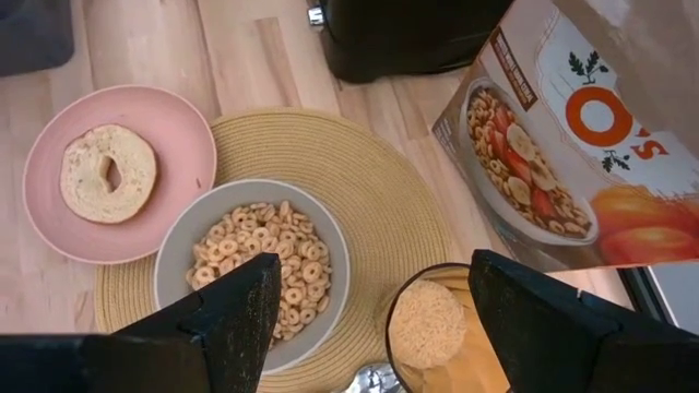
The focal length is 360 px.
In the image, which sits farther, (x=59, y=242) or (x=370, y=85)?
(x=370, y=85)

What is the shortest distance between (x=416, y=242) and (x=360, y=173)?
101mm

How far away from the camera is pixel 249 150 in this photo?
40.8cm

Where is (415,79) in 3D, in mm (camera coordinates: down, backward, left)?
(-151, -446, -88)

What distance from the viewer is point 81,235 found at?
0.370 metres

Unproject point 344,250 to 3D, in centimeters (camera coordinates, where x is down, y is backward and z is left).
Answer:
(4.7, -32.0, 0.1)

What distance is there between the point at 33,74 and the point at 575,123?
556 millimetres

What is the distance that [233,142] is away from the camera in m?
0.408

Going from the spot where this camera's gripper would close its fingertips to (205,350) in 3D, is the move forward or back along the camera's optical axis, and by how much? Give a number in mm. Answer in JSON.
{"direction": "back", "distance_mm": 50}

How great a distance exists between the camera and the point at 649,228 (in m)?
0.221

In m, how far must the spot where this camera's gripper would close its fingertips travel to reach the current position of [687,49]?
0.159

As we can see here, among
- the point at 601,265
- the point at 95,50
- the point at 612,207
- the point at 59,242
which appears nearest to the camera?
the point at 612,207

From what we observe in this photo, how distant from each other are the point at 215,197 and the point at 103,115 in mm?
193

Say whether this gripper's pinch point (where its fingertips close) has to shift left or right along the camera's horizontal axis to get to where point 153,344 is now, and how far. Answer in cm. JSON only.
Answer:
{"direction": "left", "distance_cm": 3.5}

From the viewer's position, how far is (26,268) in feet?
1.183

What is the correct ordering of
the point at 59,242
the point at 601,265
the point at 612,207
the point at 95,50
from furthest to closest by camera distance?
the point at 95,50 → the point at 59,242 → the point at 601,265 → the point at 612,207

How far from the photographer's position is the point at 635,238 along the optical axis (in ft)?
0.769

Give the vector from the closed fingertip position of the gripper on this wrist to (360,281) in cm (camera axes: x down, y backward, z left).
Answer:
(7.0, -27.2, -0.5)

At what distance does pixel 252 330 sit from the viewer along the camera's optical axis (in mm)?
79

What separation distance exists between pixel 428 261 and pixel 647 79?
0.266 metres

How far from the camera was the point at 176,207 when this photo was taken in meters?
0.379

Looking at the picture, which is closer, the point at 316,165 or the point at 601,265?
the point at 601,265

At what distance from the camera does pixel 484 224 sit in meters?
0.406

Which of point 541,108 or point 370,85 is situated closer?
point 541,108

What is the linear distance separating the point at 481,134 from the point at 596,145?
12.1 centimetres

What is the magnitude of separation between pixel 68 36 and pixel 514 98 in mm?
494

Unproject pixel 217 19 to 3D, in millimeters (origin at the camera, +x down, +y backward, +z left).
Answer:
(-228, -448, 163)
